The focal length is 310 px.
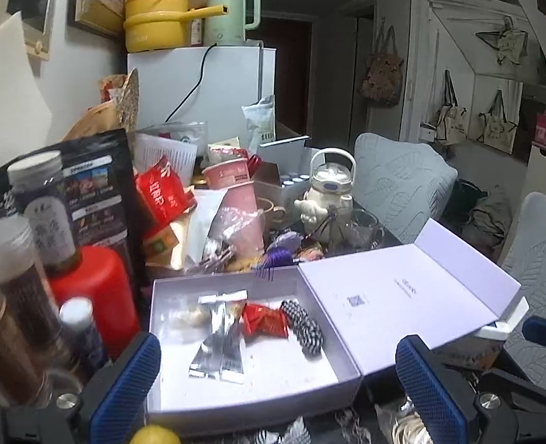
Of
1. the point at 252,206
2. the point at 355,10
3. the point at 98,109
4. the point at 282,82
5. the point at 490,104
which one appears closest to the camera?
the point at 98,109

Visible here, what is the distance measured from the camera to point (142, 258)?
437 millimetres

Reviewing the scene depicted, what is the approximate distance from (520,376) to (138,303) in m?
0.611

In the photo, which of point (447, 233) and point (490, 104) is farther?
point (490, 104)

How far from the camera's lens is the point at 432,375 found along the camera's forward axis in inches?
3.10

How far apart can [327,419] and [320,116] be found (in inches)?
149.42

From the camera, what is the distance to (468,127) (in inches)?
79.69

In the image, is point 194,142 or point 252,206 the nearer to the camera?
point 252,206

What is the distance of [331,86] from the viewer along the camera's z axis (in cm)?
341.3

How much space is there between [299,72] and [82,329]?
13.118ft

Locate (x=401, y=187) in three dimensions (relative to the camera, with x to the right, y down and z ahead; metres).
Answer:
(0.347, -0.098, 0.798)

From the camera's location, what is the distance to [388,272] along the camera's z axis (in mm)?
448

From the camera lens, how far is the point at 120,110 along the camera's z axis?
1.920ft

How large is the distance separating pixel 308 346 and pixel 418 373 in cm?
30.9

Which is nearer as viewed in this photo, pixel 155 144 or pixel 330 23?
pixel 155 144

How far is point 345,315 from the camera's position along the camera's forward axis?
1.219 feet

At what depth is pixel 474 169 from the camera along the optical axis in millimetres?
2086

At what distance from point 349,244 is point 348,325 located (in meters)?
0.191

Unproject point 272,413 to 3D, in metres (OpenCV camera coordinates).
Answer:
(0.000, 0.194, 0.277)

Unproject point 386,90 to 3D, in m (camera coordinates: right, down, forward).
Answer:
(0.843, -0.998, 2.103)

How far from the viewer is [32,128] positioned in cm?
40.9

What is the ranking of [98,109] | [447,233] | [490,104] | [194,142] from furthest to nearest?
[490,104] → [194,142] → [447,233] → [98,109]

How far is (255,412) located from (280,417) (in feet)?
0.117
